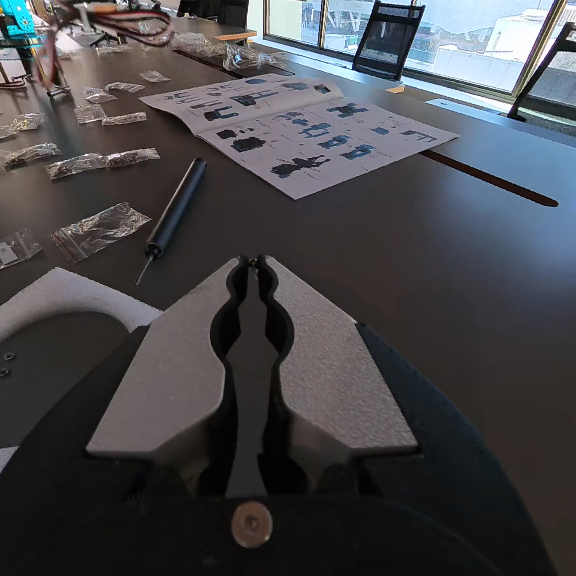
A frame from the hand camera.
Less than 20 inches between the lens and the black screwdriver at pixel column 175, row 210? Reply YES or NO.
YES

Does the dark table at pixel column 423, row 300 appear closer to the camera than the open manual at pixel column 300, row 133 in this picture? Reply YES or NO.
YES

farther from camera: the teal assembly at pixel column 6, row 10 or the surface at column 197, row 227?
teal assembly at pixel column 6, row 10

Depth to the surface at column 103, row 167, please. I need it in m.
0.368

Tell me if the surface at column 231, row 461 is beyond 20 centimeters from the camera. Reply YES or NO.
NO

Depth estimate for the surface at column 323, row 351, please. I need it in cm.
8.8

